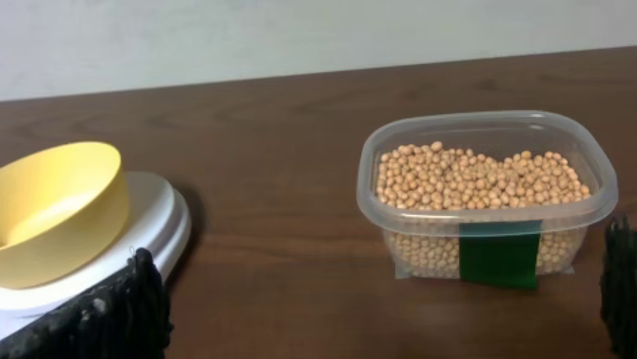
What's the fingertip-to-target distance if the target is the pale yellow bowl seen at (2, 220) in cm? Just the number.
35.7

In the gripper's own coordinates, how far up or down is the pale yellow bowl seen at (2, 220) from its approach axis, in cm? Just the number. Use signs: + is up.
-12.7

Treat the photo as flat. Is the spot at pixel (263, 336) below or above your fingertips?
below

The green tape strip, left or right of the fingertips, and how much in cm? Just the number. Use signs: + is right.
7.9

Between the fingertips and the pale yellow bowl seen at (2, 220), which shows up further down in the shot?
the fingertips

